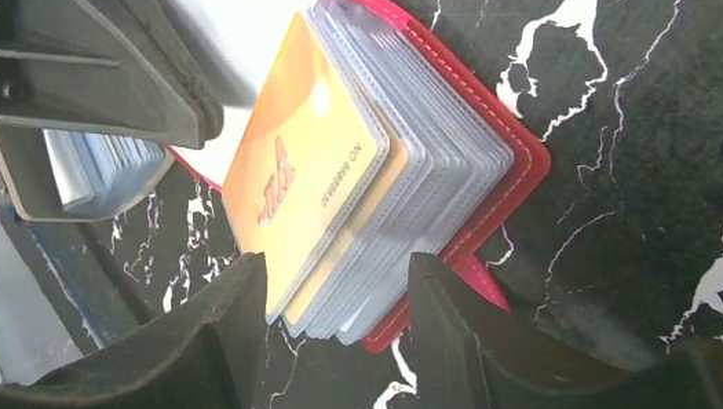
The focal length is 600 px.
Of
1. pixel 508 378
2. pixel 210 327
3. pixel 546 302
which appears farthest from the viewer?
pixel 546 302

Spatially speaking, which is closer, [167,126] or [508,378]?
[508,378]

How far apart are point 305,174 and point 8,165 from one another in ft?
0.567

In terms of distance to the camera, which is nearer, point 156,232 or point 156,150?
point 156,150

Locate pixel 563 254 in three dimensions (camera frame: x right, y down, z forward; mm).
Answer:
(53, 13, 159)

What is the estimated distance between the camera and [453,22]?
16.2cm

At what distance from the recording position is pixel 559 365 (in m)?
0.077

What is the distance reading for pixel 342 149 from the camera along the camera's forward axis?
15.4 cm

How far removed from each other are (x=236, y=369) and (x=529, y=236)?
9.1 centimetres

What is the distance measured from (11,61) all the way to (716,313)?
0.724 ft

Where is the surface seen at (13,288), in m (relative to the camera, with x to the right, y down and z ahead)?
(-0.366, 0.088, 0.614)

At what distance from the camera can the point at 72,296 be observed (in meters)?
0.470

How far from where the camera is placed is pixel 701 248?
135 mm

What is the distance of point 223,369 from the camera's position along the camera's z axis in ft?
0.331

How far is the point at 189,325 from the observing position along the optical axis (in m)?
0.096

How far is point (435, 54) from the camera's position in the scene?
16.7cm

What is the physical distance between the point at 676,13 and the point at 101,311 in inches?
16.68

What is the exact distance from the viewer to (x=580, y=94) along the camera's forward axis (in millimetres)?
144

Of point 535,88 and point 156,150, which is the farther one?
point 156,150

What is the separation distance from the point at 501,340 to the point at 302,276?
3.94 inches

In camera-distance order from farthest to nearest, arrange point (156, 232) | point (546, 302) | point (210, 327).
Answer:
1. point (156, 232)
2. point (546, 302)
3. point (210, 327)

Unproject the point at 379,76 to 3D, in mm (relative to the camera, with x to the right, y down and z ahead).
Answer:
(5, -34, 156)

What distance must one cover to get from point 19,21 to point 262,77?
0.273ft
